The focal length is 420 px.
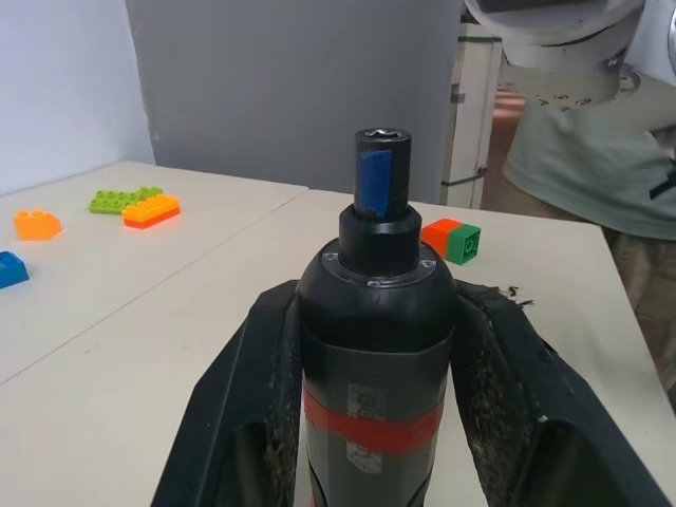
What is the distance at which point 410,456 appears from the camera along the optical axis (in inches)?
3.58

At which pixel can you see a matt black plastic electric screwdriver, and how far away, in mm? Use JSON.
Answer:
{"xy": [375, 349], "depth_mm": 77}

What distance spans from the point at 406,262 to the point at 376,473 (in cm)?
4.8

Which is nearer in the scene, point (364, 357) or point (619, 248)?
point (364, 357)

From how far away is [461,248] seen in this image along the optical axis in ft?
1.385

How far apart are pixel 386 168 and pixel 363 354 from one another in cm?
3.4

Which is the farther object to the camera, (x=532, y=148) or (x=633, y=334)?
(x=532, y=148)

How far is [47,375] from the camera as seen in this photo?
0.291 m

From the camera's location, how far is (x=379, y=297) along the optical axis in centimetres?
7.6

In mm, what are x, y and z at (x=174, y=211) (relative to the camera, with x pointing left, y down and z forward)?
(218, -61, 560)

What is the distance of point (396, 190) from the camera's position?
0.241ft

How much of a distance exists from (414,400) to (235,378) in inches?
1.47

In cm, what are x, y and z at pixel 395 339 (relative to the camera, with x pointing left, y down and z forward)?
(-1.0, 1.5, 7.6)

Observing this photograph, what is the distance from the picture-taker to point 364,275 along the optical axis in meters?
0.079

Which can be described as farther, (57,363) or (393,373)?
(57,363)

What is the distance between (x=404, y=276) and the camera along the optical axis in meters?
0.079

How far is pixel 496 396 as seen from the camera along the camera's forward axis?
0.068 metres

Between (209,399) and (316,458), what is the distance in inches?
1.84
